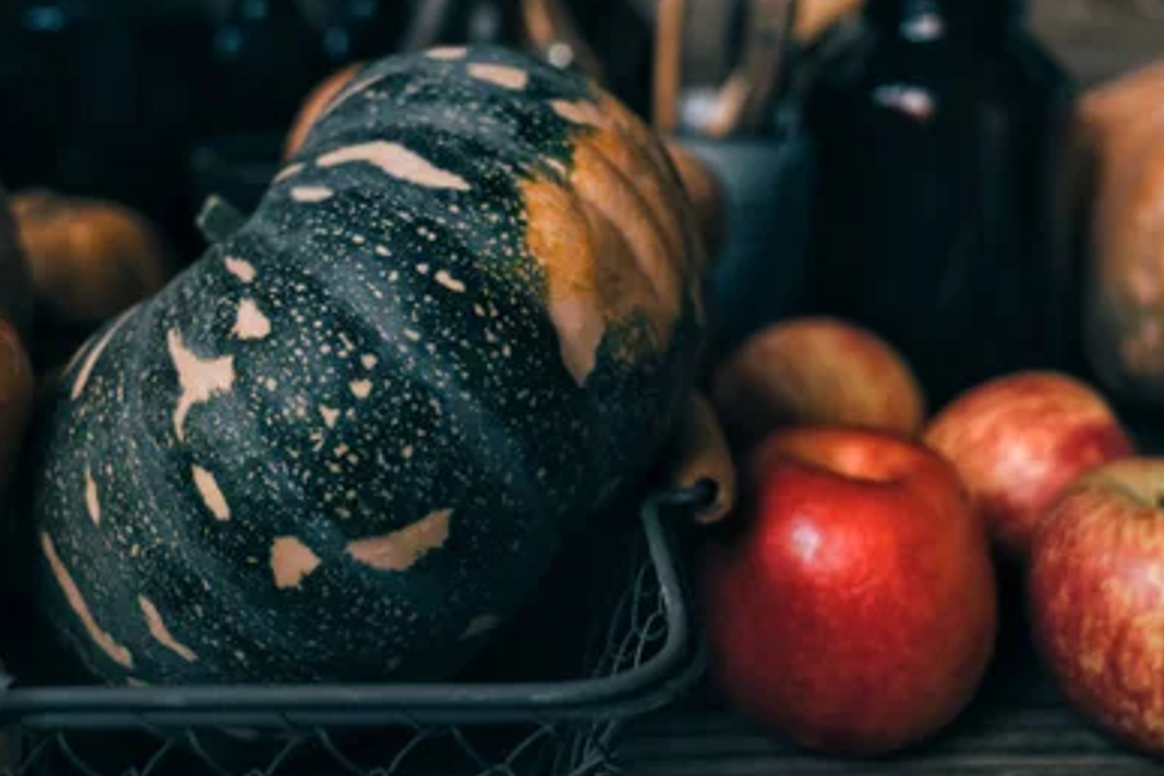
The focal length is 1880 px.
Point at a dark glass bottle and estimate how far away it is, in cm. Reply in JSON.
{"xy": [906, 175], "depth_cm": 67.8}
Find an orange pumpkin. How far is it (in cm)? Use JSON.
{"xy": [88, 254], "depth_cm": 61.2}
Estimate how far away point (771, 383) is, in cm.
61.4
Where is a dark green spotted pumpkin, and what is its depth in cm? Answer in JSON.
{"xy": [377, 386], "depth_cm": 43.4}
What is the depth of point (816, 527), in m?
0.51
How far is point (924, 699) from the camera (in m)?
0.50
